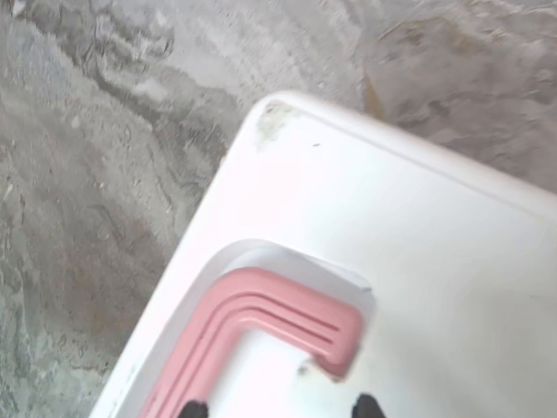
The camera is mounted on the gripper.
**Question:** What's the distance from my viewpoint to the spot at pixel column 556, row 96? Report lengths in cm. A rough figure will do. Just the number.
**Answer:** 25

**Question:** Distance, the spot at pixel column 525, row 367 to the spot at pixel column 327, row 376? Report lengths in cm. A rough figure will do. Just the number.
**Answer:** 6

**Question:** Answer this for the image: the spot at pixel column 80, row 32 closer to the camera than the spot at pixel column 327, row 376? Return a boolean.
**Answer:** false

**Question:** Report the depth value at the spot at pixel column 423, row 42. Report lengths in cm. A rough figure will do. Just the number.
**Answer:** 29

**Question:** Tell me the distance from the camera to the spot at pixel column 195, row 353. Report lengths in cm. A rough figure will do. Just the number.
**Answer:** 16

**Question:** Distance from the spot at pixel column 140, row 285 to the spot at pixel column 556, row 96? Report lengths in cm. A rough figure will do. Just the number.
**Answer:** 29

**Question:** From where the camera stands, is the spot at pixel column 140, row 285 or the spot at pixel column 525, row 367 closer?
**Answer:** spot at pixel column 525, row 367

